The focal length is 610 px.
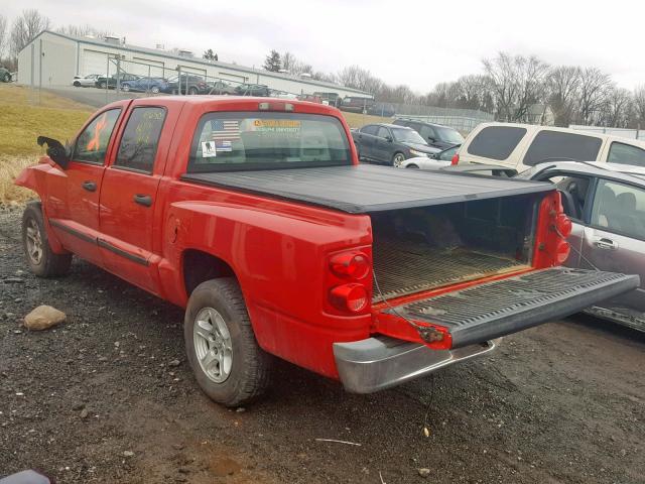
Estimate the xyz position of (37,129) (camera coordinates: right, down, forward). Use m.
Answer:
(-9.03, -3.56, 19.22)

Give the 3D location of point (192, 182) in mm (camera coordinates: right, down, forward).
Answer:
(-848, -393, 3967)

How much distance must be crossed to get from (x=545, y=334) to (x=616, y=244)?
1.03 meters

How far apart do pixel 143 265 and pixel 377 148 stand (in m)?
15.7

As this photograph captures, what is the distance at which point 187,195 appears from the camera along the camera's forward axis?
12.8 ft

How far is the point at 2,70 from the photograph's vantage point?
48062 mm

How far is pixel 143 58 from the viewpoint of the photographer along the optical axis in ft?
176

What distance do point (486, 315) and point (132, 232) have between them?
2.69 metres

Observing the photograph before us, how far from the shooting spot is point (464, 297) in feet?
11.1

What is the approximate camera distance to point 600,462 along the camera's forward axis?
134 inches

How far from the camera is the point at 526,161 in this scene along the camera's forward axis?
973 centimetres

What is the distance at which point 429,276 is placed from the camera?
3.75 meters

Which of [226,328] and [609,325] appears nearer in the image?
[226,328]

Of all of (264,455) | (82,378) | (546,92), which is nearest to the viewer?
(264,455)

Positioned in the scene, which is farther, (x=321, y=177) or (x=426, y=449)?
(x=321, y=177)

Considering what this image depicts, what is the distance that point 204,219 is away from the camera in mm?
3625

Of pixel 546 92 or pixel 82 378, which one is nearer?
pixel 82 378

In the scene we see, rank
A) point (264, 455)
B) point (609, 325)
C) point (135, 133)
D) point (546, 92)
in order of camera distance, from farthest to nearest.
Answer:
point (546, 92) > point (609, 325) > point (135, 133) > point (264, 455)

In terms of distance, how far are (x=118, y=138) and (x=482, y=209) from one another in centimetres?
291

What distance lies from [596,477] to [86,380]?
313cm

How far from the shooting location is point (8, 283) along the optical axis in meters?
5.86

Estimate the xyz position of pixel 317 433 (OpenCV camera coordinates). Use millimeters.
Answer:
(-26, 1107, 3512)

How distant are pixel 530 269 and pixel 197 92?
28.5 m
